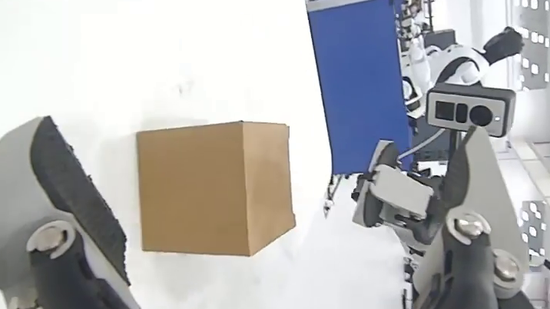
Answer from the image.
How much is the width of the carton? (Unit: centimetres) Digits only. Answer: 10.2
